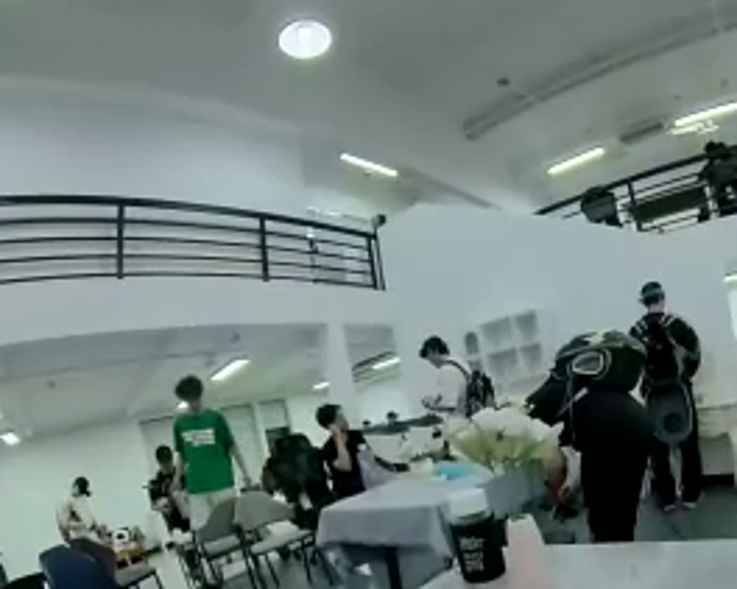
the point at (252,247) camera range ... 5.0 m
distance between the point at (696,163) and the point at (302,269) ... 5.0 m
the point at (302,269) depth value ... 5.4 m
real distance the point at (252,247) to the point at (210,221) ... 0.5 m
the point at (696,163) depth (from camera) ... 4.5 m
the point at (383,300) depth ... 5.8 m
